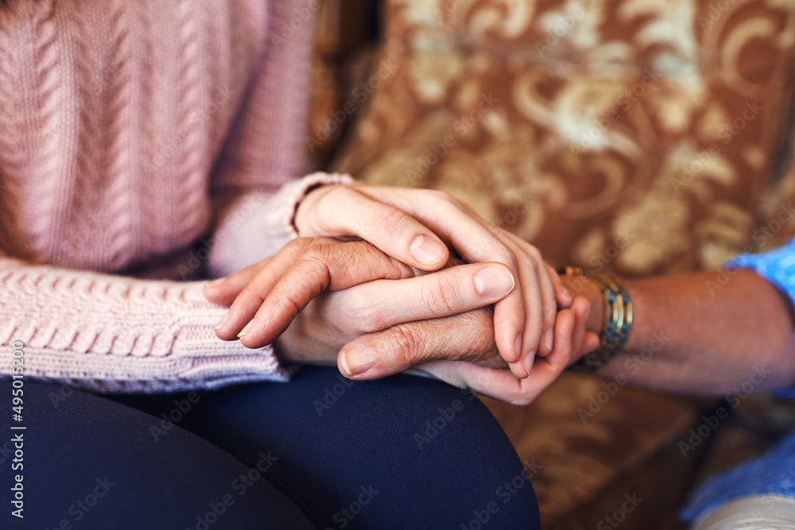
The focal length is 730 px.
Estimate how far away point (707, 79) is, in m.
0.706
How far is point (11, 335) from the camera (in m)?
0.395
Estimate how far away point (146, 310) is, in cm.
42.2
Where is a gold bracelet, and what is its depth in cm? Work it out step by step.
Pixel: (610, 321)
Opposite edges: (603, 365), (608, 275)
Span in the image = √((608 − 603)² + (365 − 275)²) = 90 px
Physical span ≈ 6.0 cm
Distance = focal length × physical span ÷ span in the image = 730 × 6.0 ÷ 90 = 48.7 cm
